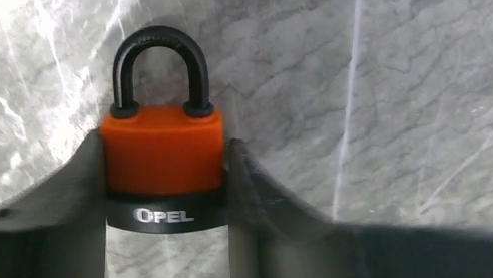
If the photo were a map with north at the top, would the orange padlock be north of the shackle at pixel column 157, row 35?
No

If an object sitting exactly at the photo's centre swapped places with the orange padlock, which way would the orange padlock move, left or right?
Right

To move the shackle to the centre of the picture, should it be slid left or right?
Right

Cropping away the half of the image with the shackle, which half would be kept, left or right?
Right

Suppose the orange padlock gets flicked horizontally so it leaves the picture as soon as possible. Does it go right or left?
Left

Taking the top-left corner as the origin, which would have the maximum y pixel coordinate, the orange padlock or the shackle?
The orange padlock

